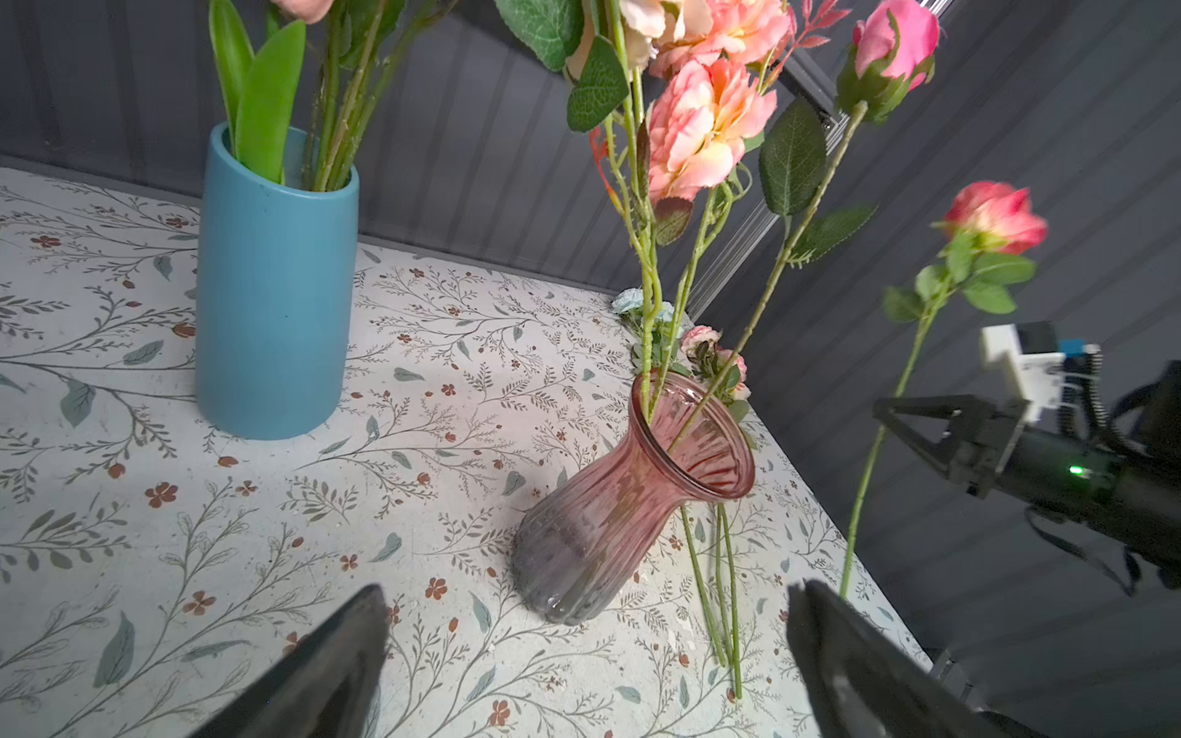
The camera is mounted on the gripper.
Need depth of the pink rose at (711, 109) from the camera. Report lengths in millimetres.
approx. 207 mm
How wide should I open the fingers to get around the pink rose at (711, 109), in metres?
approx. 0.050 m
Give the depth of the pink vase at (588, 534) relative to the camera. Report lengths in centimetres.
approx. 30.7 cm
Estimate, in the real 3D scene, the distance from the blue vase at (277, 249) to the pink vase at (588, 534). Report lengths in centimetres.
approx. 26.2 cm
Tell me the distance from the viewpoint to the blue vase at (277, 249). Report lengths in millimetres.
approx. 239 mm
